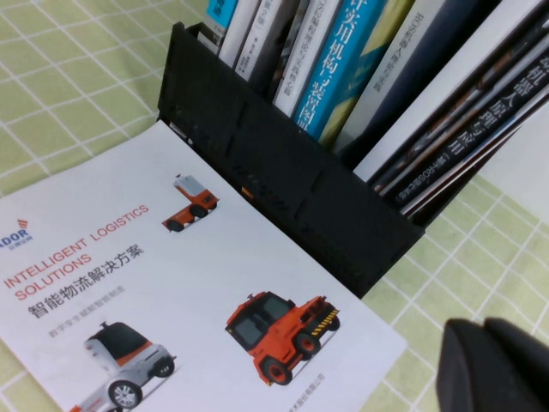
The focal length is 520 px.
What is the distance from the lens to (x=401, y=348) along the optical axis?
1.336ft

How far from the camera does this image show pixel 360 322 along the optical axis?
41.0 cm

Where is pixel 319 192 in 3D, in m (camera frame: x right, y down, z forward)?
(0.039, -0.015, 0.391)

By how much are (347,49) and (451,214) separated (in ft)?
0.845

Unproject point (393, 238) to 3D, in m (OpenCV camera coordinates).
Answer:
(0.089, 0.018, 0.368)

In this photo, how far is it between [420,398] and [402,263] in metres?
0.120

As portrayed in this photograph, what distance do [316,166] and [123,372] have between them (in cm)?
19.2

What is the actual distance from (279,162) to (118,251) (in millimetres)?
138

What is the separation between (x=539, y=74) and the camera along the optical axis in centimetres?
27.8

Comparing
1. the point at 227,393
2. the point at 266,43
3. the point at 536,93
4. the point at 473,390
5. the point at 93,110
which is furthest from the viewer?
the point at 93,110

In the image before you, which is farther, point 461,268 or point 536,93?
point 461,268

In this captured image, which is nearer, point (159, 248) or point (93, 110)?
point (159, 248)

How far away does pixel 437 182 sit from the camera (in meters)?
0.333

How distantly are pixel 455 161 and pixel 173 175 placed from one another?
0.757 feet

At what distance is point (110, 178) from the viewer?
0.422m

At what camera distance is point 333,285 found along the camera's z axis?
0.424m

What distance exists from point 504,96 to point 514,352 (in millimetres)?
235

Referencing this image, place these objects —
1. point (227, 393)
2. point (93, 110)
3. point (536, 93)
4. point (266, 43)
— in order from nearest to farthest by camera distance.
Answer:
point (536, 93) < point (227, 393) < point (266, 43) < point (93, 110)

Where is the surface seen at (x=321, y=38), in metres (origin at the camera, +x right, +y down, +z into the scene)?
(0.035, -0.113, 0.338)

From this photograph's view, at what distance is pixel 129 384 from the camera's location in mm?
328

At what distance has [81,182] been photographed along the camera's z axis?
41.2 centimetres

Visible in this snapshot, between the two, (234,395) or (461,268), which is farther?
(461,268)

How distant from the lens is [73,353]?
330 millimetres
